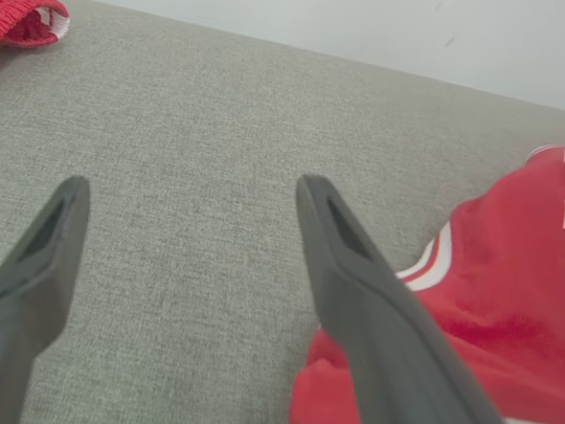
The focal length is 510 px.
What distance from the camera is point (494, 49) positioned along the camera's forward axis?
66.8 cm

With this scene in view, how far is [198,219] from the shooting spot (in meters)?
0.241

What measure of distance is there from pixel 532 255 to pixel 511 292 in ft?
0.080

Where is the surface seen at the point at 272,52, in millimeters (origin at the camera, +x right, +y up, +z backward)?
(-9, 139, -438)

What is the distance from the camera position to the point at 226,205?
25.3 cm

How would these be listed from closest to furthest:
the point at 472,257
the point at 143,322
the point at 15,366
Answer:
the point at 15,366
the point at 143,322
the point at 472,257

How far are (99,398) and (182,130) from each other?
165 mm

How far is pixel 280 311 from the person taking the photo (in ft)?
0.721

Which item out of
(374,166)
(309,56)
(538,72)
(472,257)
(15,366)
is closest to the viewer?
(15,366)

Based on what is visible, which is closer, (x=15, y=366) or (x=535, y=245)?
(x=15, y=366)

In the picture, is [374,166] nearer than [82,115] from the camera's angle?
No

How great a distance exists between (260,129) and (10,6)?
17.3cm

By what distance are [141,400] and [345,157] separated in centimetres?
19.1

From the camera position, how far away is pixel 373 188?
29.7cm

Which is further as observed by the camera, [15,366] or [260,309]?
[260,309]

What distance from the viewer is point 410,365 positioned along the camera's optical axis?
7.4cm

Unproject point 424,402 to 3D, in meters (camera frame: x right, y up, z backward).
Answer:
(0.018, -0.024, -0.070)

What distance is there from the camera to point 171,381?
18.6 centimetres

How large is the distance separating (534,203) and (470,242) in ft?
0.112

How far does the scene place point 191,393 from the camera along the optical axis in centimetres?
18.6

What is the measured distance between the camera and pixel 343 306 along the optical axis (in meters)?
0.088

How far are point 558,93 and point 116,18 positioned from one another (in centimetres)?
57.5

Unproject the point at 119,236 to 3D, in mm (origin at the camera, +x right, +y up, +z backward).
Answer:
(-74, -11, -221)
